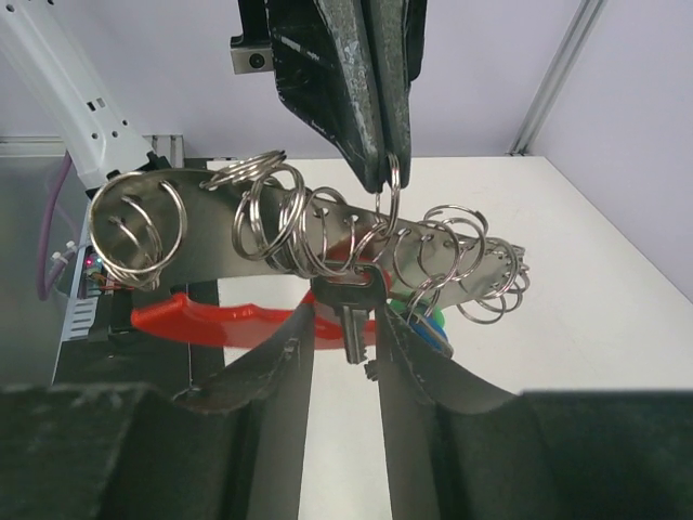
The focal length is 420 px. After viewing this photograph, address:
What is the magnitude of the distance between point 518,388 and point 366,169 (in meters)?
0.452

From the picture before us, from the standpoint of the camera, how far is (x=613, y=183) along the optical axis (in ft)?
2.473

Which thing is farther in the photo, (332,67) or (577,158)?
(577,158)

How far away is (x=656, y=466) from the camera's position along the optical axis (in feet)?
0.101

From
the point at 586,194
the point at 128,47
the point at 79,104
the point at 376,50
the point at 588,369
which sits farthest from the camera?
the point at 586,194

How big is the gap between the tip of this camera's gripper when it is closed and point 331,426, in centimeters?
31.3

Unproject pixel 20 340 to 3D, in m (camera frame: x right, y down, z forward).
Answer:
(-0.342, 0.078, 0.436)

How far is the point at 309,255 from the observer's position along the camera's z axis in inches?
4.72

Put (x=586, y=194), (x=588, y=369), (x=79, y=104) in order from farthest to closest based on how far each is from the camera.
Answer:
(x=586, y=194) > (x=588, y=369) > (x=79, y=104)

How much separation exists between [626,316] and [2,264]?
820 mm

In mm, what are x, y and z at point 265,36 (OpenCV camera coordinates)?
(-33, -92, 168)

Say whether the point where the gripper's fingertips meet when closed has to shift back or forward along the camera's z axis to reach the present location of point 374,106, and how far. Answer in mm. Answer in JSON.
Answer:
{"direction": "back", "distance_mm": 33}

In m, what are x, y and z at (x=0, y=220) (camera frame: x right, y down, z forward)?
(-0.451, -0.059, 0.543)

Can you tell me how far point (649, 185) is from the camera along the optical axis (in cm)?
69.3

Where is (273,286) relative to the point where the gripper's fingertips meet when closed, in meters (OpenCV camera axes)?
(-0.094, 0.009, 0.392)

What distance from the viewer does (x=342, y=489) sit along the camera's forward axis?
1.270 ft

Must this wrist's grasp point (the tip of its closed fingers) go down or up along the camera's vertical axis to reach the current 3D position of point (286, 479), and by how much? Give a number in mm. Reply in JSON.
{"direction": "down", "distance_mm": 24}

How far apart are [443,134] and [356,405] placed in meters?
0.646

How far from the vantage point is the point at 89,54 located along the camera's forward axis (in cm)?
61.3

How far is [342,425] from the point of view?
42.9 centimetres

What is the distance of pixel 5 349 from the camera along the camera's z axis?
0.427 m

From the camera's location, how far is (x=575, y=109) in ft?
2.678

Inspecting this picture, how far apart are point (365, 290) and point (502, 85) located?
853 millimetres

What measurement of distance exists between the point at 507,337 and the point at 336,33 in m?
0.497

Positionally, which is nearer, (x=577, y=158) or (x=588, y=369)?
(x=588, y=369)

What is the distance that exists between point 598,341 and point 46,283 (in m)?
0.696
